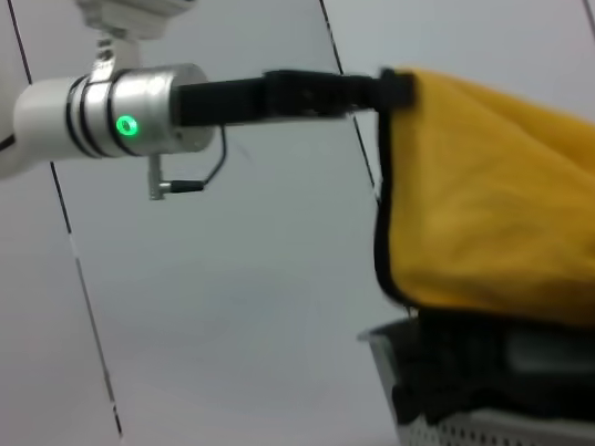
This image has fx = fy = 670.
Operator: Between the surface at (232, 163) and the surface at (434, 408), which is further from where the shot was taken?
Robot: the surface at (232, 163)
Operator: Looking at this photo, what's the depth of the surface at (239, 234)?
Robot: 84.7 cm
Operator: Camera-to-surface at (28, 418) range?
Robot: 74.8 cm
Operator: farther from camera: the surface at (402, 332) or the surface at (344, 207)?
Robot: the surface at (344, 207)
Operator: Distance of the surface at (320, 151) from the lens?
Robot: 89.5 cm
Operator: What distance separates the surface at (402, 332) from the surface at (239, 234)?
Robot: 41.7 cm
